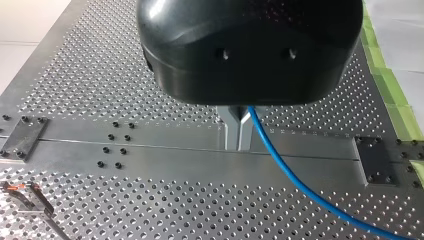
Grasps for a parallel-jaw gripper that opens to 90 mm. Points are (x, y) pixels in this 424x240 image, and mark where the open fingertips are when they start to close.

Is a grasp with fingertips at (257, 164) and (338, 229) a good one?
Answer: Yes

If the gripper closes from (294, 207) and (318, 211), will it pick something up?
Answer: No

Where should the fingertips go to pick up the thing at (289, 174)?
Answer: [[251, 173], [347, 217]]

